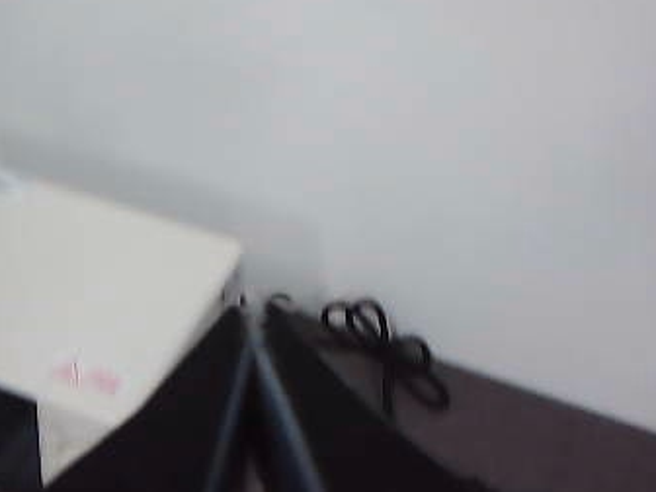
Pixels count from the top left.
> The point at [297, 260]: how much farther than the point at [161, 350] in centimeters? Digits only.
30.4
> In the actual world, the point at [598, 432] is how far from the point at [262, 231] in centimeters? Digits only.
37.6
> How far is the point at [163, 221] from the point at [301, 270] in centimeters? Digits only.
23.0
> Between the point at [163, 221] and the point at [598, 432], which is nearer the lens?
point at [163, 221]
